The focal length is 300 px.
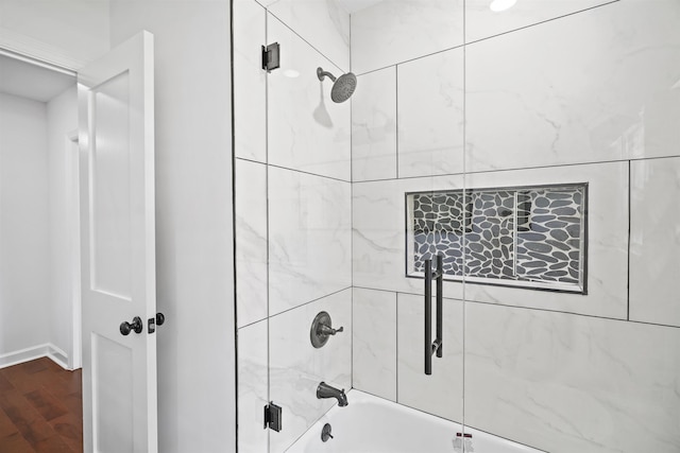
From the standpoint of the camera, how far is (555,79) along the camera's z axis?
3.09 feet

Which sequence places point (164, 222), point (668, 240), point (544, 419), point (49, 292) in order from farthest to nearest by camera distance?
point (49, 292)
point (164, 222)
point (544, 419)
point (668, 240)

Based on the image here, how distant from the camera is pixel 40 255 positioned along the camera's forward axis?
5.16ft

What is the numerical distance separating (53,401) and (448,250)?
207cm

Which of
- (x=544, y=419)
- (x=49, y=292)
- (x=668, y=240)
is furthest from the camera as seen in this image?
(x=49, y=292)

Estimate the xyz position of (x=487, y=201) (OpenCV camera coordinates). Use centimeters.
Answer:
(50, -9, 102)

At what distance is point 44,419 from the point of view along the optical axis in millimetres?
1442

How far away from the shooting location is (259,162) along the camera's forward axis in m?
1.04

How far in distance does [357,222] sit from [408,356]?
57 cm

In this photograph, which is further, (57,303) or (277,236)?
(57,303)

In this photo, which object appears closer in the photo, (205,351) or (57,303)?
(205,351)

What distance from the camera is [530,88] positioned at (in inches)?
38.2

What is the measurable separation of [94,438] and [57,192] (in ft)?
3.92

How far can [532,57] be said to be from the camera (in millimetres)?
972

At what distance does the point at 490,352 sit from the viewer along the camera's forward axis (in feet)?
3.54

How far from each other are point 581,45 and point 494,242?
0.65m

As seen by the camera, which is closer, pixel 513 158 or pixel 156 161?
pixel 513 158

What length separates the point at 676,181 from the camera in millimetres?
809

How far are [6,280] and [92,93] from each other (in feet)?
3.56

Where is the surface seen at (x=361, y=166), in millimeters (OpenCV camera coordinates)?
(85, -235, 1163)

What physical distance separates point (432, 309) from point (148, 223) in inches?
42.5

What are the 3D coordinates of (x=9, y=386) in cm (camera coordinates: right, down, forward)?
(-166, 80, 150)

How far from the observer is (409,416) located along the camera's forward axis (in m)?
1.21
